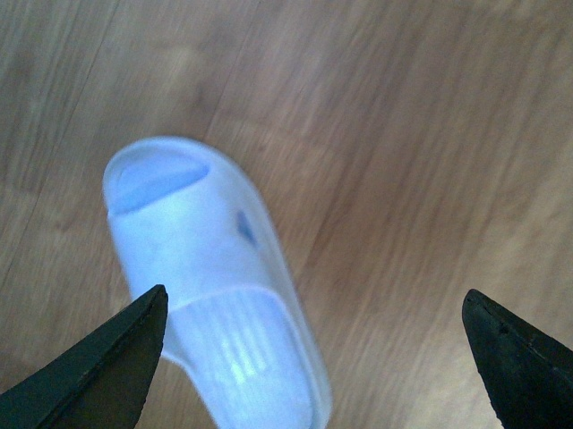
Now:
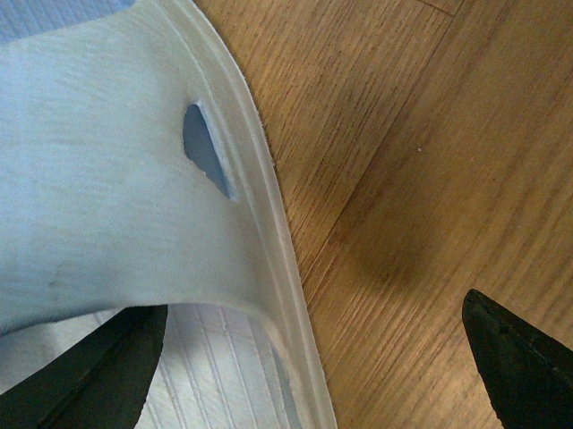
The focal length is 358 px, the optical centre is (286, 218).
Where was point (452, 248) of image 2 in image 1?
[367, 267]
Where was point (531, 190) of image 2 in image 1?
[401, 234]
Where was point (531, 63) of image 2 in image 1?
[391, 174]
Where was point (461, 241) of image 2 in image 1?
[371, 263]
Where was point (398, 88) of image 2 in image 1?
[330, 191]
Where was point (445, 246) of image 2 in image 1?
[363, 266]
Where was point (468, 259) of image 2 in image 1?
[376, 272]
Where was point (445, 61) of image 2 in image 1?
[350, 177]
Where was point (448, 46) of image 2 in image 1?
[350, 169]
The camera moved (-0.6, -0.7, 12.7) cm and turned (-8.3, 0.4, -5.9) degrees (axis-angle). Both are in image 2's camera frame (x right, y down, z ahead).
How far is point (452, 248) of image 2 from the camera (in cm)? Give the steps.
In image 1: (367, 267)
Lens distortion: small
Corrected for the turn = (367, 267) rotated by (8.3, -0.4, 5.9) degrees = (361, 223)
Parallax in x = 361 - 452 = -91 px
Pixels from centre = 361 - 286 = 75 px
Depth = (focal length · move right - pixels from centre · move ahead) / parallax = (358 · (-0.6) - 75 · 12.7) / (-91) = (-214.8 - 952.5) / (-91) = -1167.3 / (-91) = 12.8 cm
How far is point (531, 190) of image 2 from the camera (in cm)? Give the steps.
In image 1: (401, 234)
Lens distortion: small
Corrected for the turn = (401, 234) rotated by (8.3, -0.4, 5.9) degrees = (399, 194)
Parallax in x = 399 - 531 = -132 px
Pixels from centre = 399 - 286 = 113 px
Depth = (focal length · move right - pixels from centre · move ahead) / parallax = (358 · (-0.6) - 113 · 12.7) / (-132) = (-214.8 - 1435.1) / (-132) = -1649.9 / (-132) = 12.5 cm
